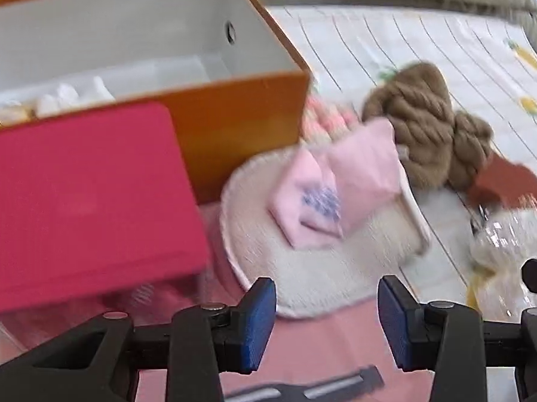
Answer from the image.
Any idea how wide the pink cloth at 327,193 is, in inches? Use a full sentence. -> The width of the pink cloth at 327,193 is 2.7 in.
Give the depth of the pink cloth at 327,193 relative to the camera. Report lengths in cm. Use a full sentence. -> The camera sees the pink cloth at 327,193 at a depth of 32.9 cm.
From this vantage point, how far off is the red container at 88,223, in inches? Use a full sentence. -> The camera sees the red container at 88,223 at a depth of 7.3 in.
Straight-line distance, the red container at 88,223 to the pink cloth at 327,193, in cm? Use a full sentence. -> The vector from the red container at 88,223 to the pink cloth at 327,193 has a length of 18.1 cm.
